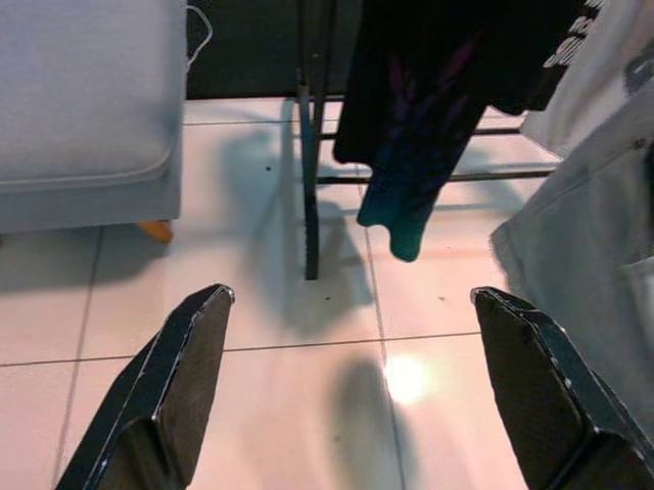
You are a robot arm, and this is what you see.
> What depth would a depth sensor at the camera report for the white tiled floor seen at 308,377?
around 0.742 m
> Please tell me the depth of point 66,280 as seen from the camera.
around 0.791 m
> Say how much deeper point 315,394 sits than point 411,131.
around 0.225 m
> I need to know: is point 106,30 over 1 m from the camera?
nope
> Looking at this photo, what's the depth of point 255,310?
around 0.791 m
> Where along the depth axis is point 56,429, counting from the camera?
around 0.665 m
